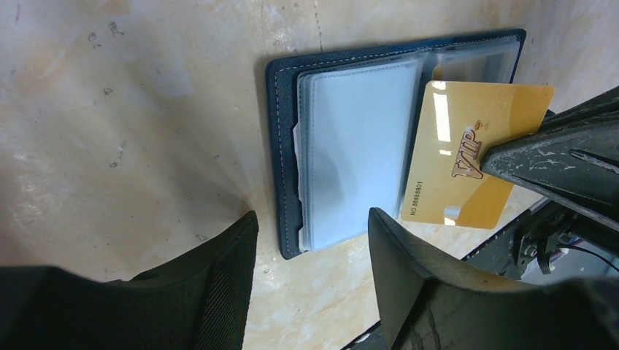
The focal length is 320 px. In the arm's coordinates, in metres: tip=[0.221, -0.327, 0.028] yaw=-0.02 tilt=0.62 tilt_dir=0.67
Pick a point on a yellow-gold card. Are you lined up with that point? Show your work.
Yellow-gold card: at (478, 114)
Where the gripper would land if lowered straight down: (309, 209)
Error right in the picture ≈ 0.080 m
Error up in the picture ≈ 0.043 m
Picture right, in the arm's axes = (cos(yaw), sin(yaw)) = (cos(-0.02), sin(-0.02)) = (1.000, -0.020)
Picture up, in the arm's axes = (-sin(yaw), cos(yaw)) = (0.020, 1.000)
Move = error right * picture right + error up * picture up = 0.080 * (1.000, -0.020) + 0.043 * (0.020, 1.000) = (0.081, 0.041) m
New position = tip + move = (0.221, -0.327) + (0.081, 0.041) = (0.302, -0.286) m
Distance to move = sqrt(0.081^2 + 0.041^2) = 0.091 m
Lined up (within 0.02 m)? 0.091 >= 0.02, so no
